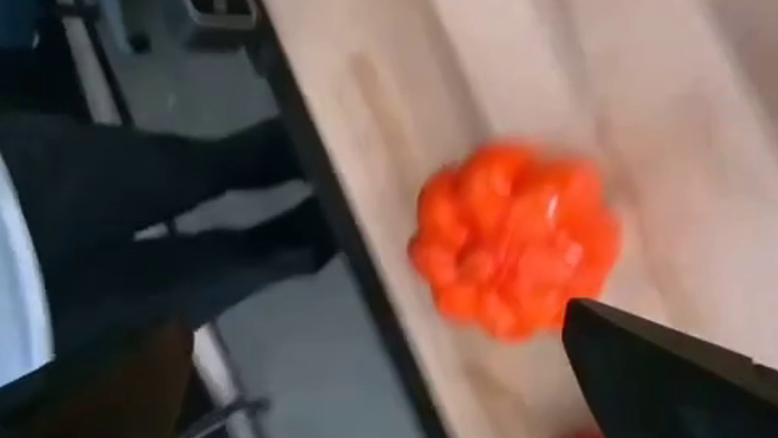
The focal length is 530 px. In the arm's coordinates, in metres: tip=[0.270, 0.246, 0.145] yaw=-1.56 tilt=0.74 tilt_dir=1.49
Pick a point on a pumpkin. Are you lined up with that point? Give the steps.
Pumpkin: pixel (517, 238)
Spot straight below the gripper: (574, 221)
Gap right in the image ≈ -0.015 m
Gap up in the image ≈ -0.007 m
Image right, in the arm's axes = (cos(yaw), sin(yaw)) = (cos(-1.56), sin(-1.56)) = (0.011, -1.000)
Image up, in the arm's axes = (-sin(yaw), cos(yaw)) = (1.000, 0.011)
Move = gap right × image right + gap up × image up = -0.015 × (0.011, -1.000) + (-0.007) × (1.000, 0.011) = (-0.007, 0.015) m
Target = tip + move = (0.270, 0.246) + (-0.007, 0.015) = (0.263, 0.261) m
Distance to move = √((-0.007)² + 0.015²) = 0.017 m
Lined up (within 0.02 m)? 0.017 < 0.02, so yes
